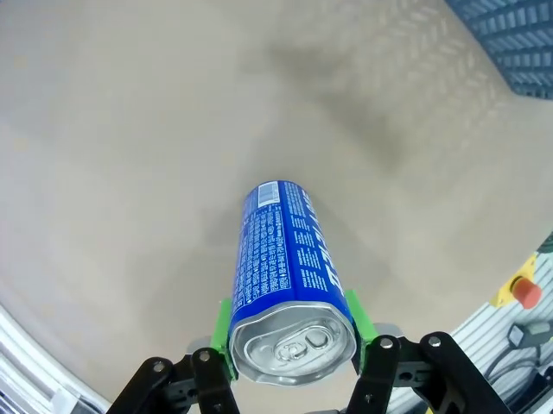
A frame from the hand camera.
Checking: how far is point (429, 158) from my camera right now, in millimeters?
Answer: Point (429, 158) sits about 229 millimetres away.
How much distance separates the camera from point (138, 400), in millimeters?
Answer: Estimated at 80 millimetres.
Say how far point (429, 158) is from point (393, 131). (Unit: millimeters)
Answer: Approximately 38 millimetres.
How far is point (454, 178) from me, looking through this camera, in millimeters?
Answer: It's about 234 millimetres away.
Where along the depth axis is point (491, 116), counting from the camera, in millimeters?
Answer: That's 217 millimetres.
